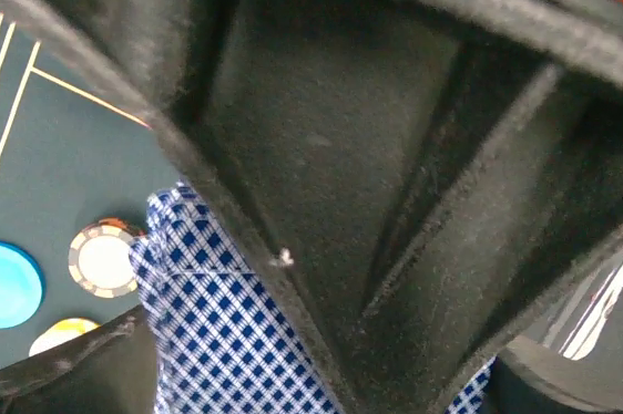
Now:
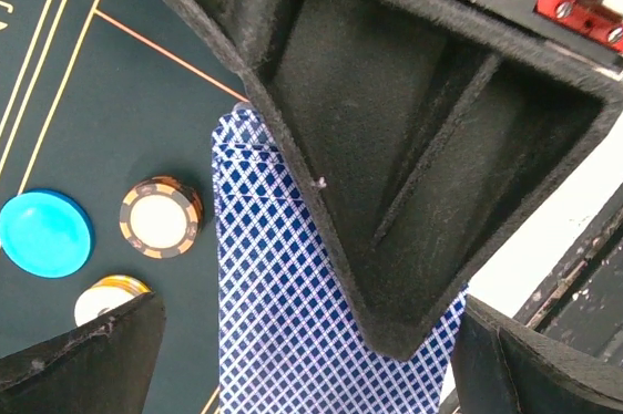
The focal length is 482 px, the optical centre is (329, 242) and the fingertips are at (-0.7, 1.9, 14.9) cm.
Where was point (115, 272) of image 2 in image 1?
[68, 316]
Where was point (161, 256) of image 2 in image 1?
[112, 295]
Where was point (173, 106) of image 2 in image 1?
[114, 152]
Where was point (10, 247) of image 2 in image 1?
out of view
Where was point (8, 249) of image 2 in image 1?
out of view
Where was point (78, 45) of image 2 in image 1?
[16, 103]
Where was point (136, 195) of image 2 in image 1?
[84, 238]
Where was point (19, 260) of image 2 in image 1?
out of view
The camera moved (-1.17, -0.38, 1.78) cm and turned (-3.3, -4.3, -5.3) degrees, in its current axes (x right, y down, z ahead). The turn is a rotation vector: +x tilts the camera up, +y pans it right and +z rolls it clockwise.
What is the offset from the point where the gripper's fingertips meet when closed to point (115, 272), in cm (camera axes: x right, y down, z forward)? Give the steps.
Match in image 1: (68, 316)
Lens distortion: small
With the camera's turn undone = (68, 316) rotated by (3.3, 4.3, 5.3) degrees = (110, 264)
Parallax in y = 264 − 272 = -8 px, too small to triangulate
Depth by eye ≈ 27.8 cm
Right of the camera = (x − centre x) × depth ÷ focal length = (115 − 329) × 27.8 ÷ 482 = -12.3 cm
Down from the camera = (y − centre y) × depth ÷ focal length = (272 − 242) × 27.8 ÷ 482 = 1.7 cm
From the fingertips = (right, down, depth) − fingertips = (-12.3, 1.7, 27.8) − (-0.7, 1.9, 14.9) = (-11.6, -0.2, 12.9) cm
Between the fingers? no
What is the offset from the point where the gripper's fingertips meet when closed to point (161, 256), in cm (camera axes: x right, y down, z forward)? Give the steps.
Match in image 1: (112, 295)
Lens distortion: small
With the camera's turn undone = (112, 295) rotated by (3.3, 4.3, 5.3) degrees = (152, 248)
Parallax in x = 152 − 161 = -9 px, too small to triangulate
Depth by eye ≈ 25.0 cm
Right of the camera = (x − centre x) × depth ÷ focal length = (161 − 329) × 25.0 ÷ 482 = -8.7 cm
Down from the camera = (y − centre y) × depth ÷ focal length = (256 − 242) × 25.0 ÷ 482 = 0.7 cm
From the fingertips = (right, down, depth) − fingertips = (-8.7, 0.7, 25.0) − (-0.7, 1.9, 14.9) = (-8.0, -1.2, 10.1) cm
Between the fingers? no
